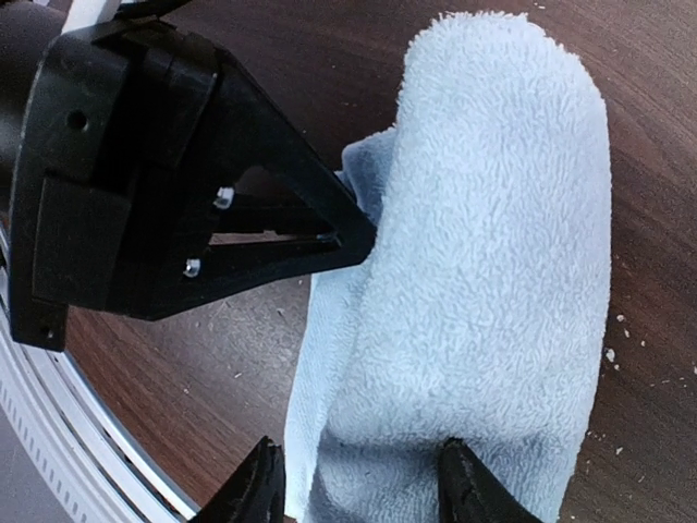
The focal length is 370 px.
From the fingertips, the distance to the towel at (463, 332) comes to 2 in.
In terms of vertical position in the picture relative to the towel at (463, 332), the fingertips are further down.
